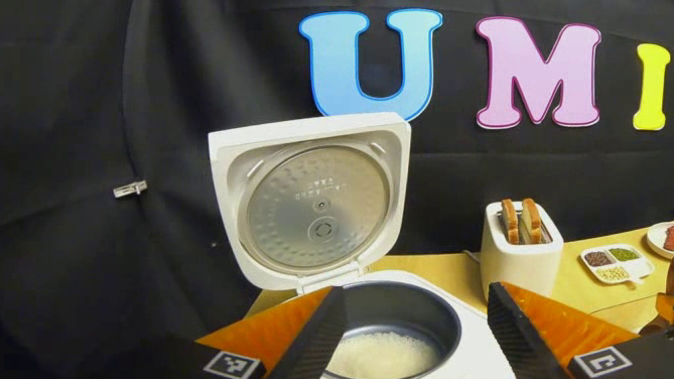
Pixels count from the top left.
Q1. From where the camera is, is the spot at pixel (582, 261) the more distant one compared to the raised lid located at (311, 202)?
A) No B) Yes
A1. B)

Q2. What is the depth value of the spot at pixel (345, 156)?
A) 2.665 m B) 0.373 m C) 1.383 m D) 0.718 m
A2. B)

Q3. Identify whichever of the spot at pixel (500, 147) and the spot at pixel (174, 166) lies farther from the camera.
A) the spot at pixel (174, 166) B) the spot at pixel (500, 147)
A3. A)

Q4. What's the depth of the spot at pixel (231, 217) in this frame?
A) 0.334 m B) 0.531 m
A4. A)

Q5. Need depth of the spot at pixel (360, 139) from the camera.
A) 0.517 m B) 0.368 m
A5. B)

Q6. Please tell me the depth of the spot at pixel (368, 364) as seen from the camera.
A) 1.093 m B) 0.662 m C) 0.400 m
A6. C)

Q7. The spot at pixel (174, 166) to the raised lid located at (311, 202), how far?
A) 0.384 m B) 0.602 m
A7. B)

